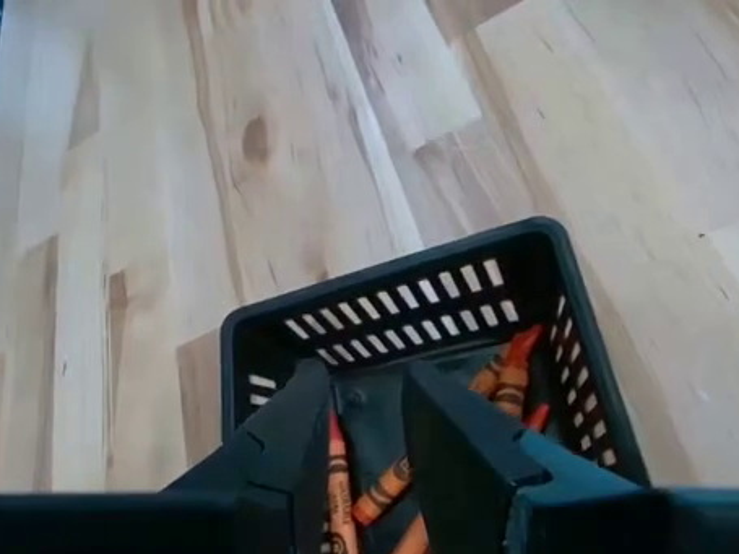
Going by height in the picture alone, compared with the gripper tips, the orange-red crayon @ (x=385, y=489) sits lower.
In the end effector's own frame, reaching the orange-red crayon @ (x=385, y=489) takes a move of 11 millimetres right, 69 millimetres down and 48 millimetres forward.
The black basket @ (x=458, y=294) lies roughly 74 millimetres from the fingertips.
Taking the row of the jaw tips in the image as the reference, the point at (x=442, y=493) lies below it.
